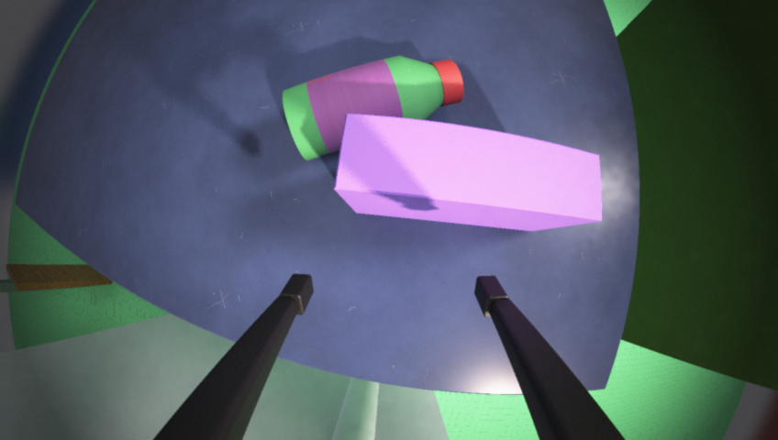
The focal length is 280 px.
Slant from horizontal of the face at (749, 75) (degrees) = 90
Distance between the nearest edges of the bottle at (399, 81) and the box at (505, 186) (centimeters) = 0.8
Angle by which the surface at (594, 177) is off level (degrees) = 0
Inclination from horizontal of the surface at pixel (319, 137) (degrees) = 59
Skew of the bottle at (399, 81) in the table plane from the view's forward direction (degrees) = 75
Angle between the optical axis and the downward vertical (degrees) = 6
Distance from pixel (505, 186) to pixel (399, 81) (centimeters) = 8.3
